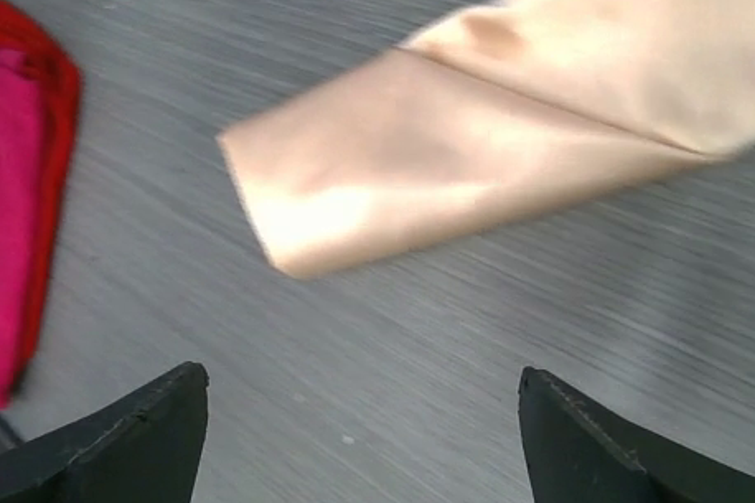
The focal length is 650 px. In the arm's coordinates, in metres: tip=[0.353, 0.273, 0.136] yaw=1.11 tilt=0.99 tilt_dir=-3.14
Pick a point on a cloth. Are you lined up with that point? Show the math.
Cloth: at (678, 37)
Going straight down, the gripper lands at: (539, 343)
Gap right in the picture: about 0.052 m
Gap up in the picture: about 0.098 m
Picture right, in the arm's axes = (cos(yaw), sin(yaw)) = (cos(1.11), sin(1.11)) = (0.445, 0.896)
Picture up, in the arm's axes = (-sin(yaw), cos(yaw)) = (-0.896, 0.445)
Move = gap right * picture right + gap up * picture up = 0.052 * (0.445, 0.896) + 0.098 * (-0.896, 0.445) = (-0.065, 0.090) m
Target = tip + move = (0.353, 0.273) + (-0.065, 0.090) = (0.288, 0.363) m
Length of the move = sqrt((-0.065)^2 + 0.090^2) = 0.111 m
Lined up (within 0.02 m)? 0.111 >= 0.02, so no
